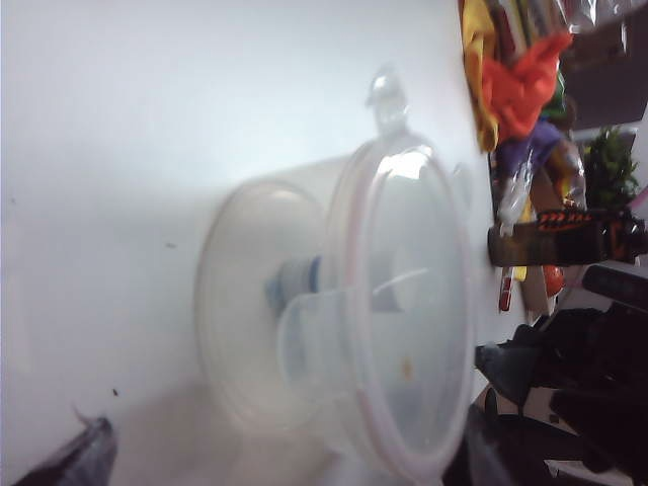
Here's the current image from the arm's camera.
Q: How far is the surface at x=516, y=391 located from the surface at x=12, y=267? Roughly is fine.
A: 32 centimetres
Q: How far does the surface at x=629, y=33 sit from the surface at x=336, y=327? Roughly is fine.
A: 93 centimetres
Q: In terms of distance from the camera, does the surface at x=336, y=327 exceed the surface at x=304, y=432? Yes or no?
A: no
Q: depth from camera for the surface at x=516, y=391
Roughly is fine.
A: 34 centimetres
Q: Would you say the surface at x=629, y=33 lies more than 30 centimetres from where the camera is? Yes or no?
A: yes
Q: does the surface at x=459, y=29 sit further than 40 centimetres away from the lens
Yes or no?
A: yes
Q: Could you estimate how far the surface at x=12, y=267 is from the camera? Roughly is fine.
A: 13 centimetres
